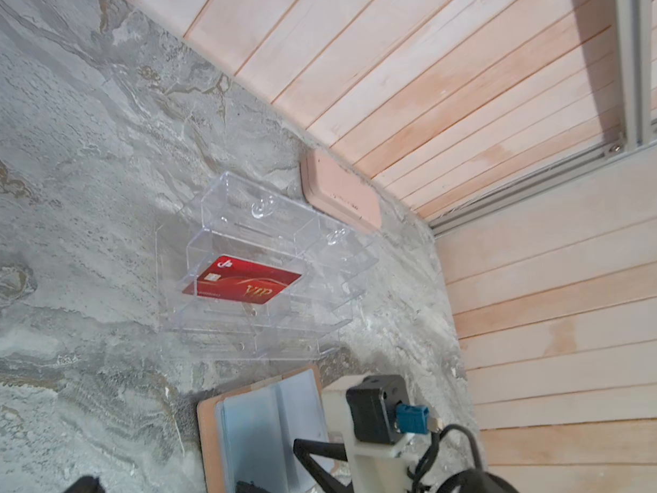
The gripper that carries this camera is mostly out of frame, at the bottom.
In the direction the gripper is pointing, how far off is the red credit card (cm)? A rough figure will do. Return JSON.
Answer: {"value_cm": 19}
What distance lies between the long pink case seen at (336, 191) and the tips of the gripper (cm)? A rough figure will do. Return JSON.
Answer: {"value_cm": 43}
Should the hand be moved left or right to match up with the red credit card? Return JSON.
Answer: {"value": "left"}
